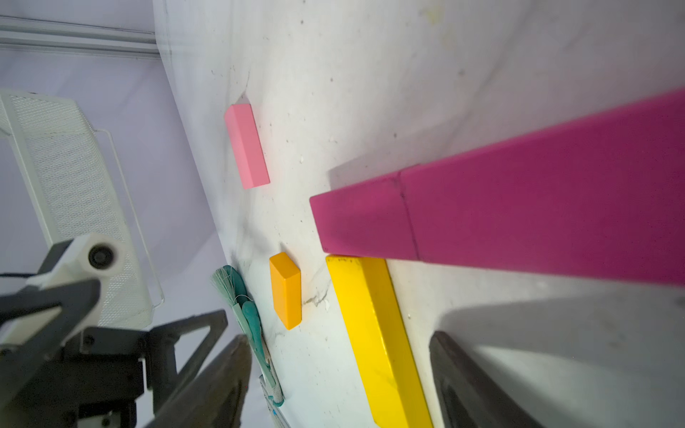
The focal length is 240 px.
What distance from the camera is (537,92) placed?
57 millimetres

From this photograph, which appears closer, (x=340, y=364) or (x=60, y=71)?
(x=340, y=364)

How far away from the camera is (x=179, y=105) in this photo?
45.8 centimetres

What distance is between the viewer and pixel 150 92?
506 mm

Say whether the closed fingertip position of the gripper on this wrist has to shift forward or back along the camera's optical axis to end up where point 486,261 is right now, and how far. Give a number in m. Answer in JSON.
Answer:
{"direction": "back", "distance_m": 0.032}

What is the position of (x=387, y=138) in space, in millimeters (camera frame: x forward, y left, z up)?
(95, -20, 26)

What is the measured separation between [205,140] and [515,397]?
1.356ft

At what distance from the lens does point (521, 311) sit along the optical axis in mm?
73

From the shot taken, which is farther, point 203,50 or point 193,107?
point 193,107

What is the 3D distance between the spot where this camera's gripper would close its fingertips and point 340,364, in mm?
111

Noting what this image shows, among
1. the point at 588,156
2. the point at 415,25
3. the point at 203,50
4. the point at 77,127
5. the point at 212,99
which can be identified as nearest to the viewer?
the point at 588,156

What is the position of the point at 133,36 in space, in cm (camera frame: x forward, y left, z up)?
(47.6, 40.8, 32.0)

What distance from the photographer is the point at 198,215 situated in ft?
1.739

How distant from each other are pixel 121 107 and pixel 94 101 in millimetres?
39

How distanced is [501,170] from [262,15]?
0.508 feet

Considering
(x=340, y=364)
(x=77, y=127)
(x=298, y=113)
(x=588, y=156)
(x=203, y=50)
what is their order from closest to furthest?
1. (x=588, y=156)
2. (x=298, y=113)
3. (x=340, y=364)
4. (x=203, y=50)
5. (x=77, y=127)

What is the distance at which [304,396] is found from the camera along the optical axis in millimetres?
296

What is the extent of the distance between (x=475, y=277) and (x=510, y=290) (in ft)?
0.034

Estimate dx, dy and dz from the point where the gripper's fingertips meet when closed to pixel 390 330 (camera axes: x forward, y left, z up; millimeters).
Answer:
(16, -24, -2)

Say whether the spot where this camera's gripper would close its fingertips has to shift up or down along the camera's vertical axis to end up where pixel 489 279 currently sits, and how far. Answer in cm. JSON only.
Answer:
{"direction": "up", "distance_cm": 2.9}

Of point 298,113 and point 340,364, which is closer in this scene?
point 298,113

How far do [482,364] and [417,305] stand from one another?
1.14 inches

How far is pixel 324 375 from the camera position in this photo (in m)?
0.221

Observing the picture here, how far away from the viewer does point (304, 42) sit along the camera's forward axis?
0.389 feet

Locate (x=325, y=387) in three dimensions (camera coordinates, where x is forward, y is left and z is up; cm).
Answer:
(22.7, 1.2, -15.7)

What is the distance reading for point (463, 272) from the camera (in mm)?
85

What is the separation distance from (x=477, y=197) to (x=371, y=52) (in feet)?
0.208
